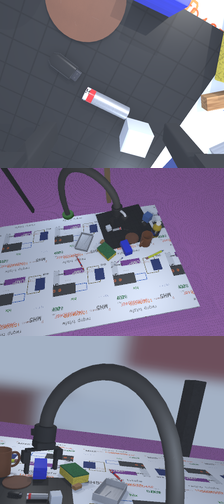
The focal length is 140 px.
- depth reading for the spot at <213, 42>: 18.0 cm
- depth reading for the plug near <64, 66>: 18.0 cm
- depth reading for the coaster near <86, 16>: 17.1 cm
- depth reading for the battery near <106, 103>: 18.4 cm
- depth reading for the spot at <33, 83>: 19.7 cm
